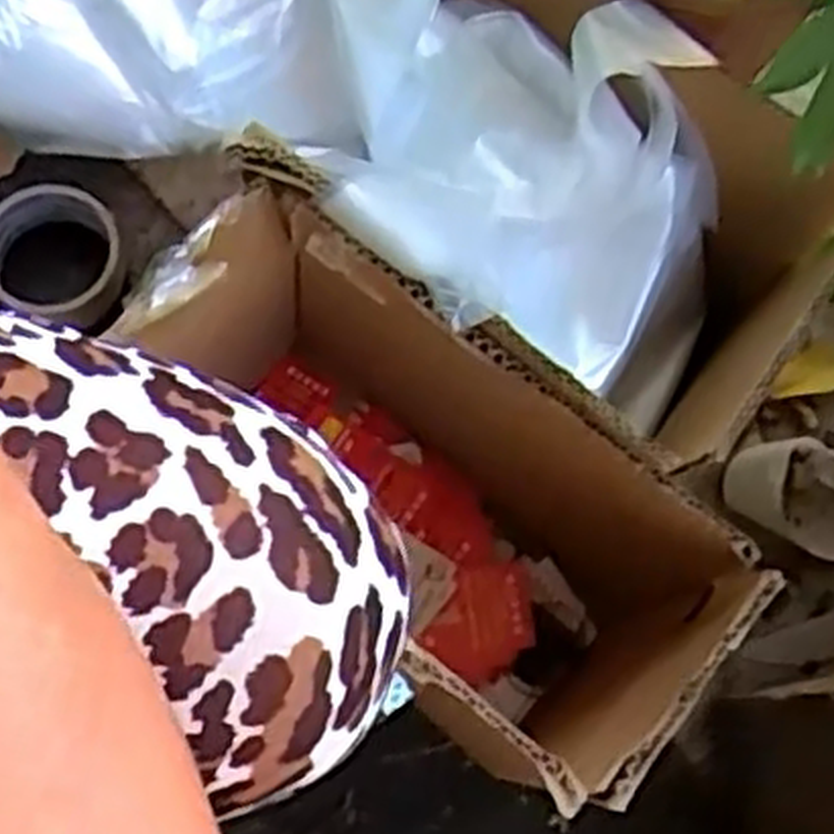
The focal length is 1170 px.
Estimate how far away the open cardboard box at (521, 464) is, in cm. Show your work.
Endpoints: (165, 253), (684, 728)
True span ~ 37.2 cm
Span in pixels = sqrt((684 - 165)**2 + (728 - 253)**2) = 704 px
Depth = focal length * true span / span in pixels = 1170 * 37.2 / 704 = 61.8 cm
